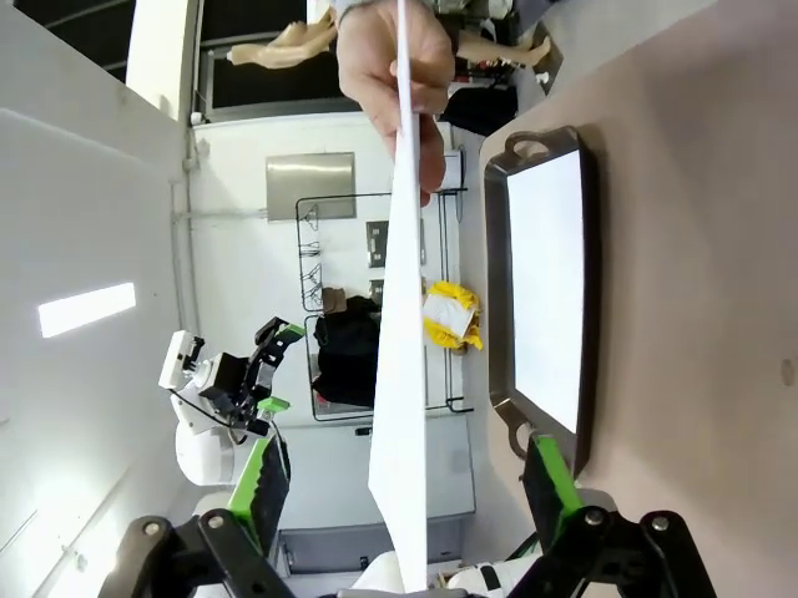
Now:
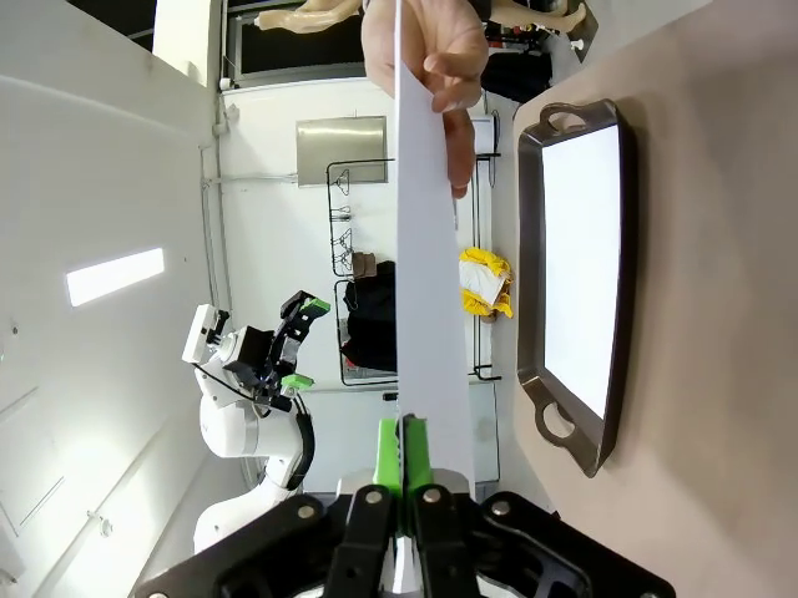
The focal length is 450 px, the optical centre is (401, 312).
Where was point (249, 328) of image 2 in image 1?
[225, 354]
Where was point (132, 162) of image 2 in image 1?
[104, 195]
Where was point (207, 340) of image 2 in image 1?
[183, 366]
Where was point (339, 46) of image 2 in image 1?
[309, 83]
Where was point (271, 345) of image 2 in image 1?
[246, 371]
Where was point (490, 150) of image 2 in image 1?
[457, 184]
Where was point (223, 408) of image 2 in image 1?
[199, 434]
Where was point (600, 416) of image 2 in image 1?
[572, 430]
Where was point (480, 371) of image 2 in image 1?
[452, 404]
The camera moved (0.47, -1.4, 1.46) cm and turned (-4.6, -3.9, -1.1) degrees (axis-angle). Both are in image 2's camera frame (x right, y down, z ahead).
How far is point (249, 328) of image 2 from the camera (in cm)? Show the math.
Same point in image 1: (225, 354)
Lens distortion: too large to triangulate
Depth by eye ≈ 56.1 cm
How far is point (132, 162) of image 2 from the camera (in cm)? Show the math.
Same point in image 1: (104, 195)
Lens distortion: too large to triangulate
Depth by eye ≈ 247.5 cm
